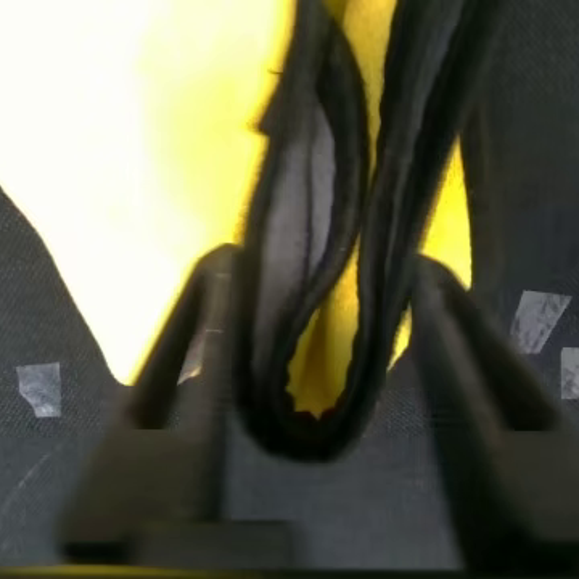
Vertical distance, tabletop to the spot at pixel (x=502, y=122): 0.0 centimeters
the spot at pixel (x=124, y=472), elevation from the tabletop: 12.5 centimeters
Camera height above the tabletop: 18.5 centimeters
